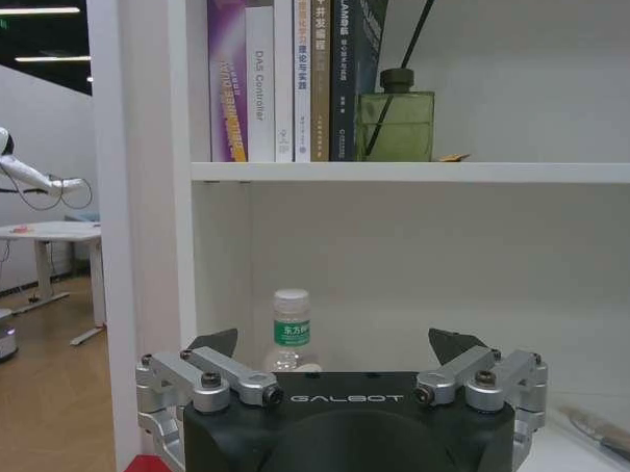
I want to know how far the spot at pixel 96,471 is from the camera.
In this image, the depth of the spot at pixel 96,471 is roughly 151.1 cm.
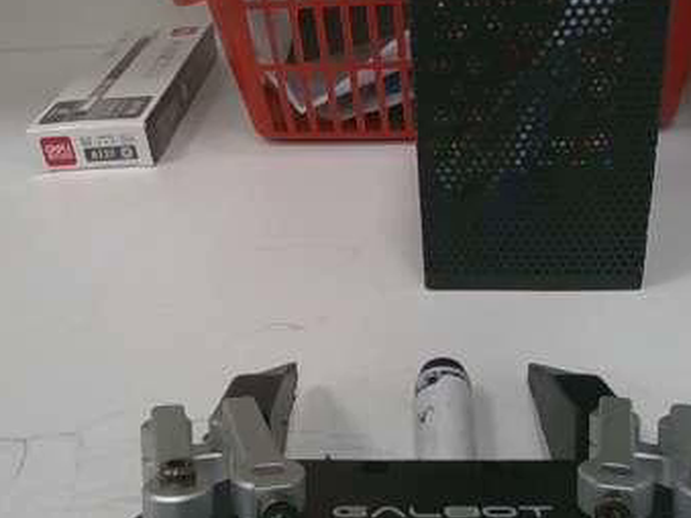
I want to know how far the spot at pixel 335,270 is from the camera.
In this image, the depth of the spot at pixel 335,270 is roughly 29.0 cm.
